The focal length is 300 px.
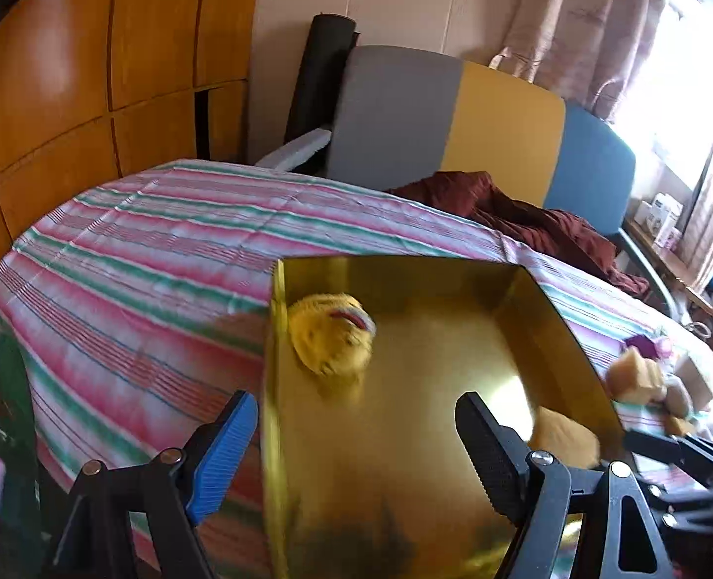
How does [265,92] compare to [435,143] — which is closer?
[435,143]

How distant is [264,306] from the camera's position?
29.2 cm

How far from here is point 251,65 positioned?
1.037 m

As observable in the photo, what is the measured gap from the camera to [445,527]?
0.153 meters

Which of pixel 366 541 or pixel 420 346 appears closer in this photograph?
pixel 366 541

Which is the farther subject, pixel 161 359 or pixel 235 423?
pixel 161 359

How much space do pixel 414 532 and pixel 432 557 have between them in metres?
0.024

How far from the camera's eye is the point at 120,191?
472 mm

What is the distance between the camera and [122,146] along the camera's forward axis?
595mm

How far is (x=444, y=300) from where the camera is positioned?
1.076ft

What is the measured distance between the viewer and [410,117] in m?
0.857

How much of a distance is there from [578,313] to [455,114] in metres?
0.749

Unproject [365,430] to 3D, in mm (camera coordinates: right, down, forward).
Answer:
(7, 103, 207)

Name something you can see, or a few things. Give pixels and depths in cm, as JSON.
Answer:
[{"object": "rolled yellow sock", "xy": [330, 338], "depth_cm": 22.3}]

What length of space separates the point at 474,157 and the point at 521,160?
164 mm

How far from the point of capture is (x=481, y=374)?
0.846 feet

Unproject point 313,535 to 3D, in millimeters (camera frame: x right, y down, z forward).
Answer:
(-27, 154, 143)

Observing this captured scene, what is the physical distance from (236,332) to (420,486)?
203 millimetres
